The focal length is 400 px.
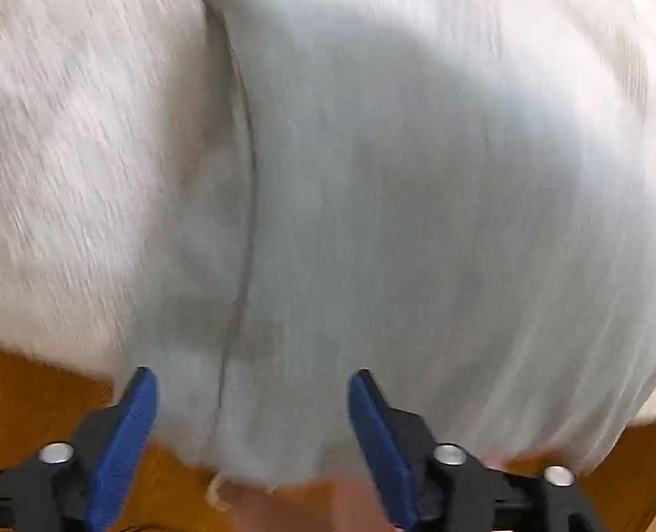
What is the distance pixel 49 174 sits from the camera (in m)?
0.141

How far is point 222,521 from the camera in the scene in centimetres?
86.5

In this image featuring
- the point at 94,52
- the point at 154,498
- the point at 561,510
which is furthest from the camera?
the point at 154,498

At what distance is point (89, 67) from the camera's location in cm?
14.0

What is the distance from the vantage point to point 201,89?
0.162 metres

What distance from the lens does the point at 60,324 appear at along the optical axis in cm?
15.9

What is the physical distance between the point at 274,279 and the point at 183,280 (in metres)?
0.041

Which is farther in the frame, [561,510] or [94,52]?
[94,52]

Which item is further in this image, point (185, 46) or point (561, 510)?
point (185, 46)

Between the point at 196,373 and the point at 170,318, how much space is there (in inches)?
1.13

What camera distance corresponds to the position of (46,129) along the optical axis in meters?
0.137

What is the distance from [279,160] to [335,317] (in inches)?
2.78

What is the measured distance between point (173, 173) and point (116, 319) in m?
0.074

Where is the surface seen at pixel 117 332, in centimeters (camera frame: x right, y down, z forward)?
(-10.0, 3.2, 16.9)

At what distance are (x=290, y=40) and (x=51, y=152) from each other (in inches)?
4.55

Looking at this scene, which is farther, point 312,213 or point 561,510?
point 312,213

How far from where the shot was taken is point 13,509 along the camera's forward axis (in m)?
0.050

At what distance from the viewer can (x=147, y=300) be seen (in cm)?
16.8

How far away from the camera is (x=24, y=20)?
0.124m

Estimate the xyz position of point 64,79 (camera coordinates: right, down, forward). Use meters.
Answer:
(-0.114, -0.089, 0.137)

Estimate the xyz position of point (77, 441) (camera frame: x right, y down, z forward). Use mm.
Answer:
(-58, 42, 74)

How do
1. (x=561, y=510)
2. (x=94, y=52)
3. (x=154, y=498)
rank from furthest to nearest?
(x=154, y=498) > (x=94, y=52) > (x=561, y=510)

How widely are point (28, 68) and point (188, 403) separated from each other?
7.16 inches
